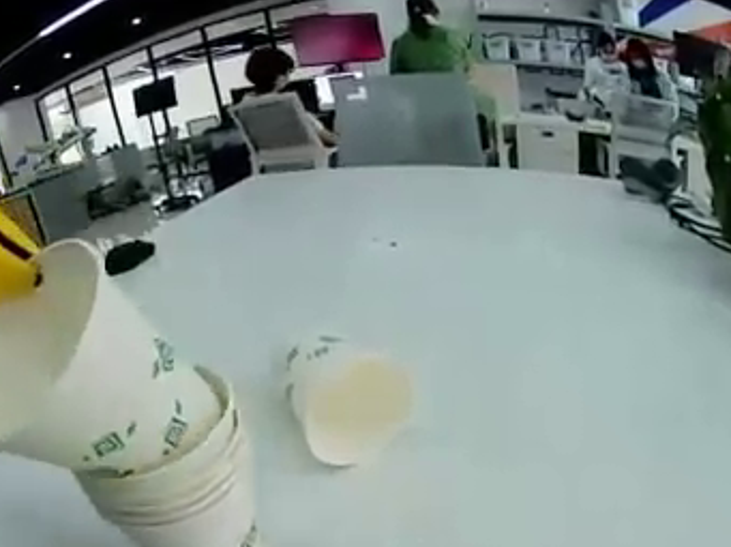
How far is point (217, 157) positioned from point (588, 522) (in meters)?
4.103

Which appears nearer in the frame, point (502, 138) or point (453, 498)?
point (453, 498)

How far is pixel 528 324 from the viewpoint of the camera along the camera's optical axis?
407mm

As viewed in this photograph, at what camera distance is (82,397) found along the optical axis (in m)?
0.099

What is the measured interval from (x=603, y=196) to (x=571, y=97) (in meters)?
4.137

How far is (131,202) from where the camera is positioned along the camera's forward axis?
4461 mm

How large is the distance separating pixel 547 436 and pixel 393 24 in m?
4.679

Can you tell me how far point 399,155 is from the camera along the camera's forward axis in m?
1.378

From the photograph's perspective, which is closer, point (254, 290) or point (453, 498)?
point (453, 498)

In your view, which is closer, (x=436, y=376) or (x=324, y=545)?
(x=324, y=545)

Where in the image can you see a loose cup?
(346,402)

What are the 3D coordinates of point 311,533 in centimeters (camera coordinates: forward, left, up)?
(21.9, 2.4, -14.1)

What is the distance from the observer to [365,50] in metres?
2.792

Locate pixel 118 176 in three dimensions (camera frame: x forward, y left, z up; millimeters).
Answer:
(4393, 2612, 1170)

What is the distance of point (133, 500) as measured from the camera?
127 mm

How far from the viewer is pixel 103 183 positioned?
4.305 metres

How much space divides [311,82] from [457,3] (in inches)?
92.31

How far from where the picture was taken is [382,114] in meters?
1.378
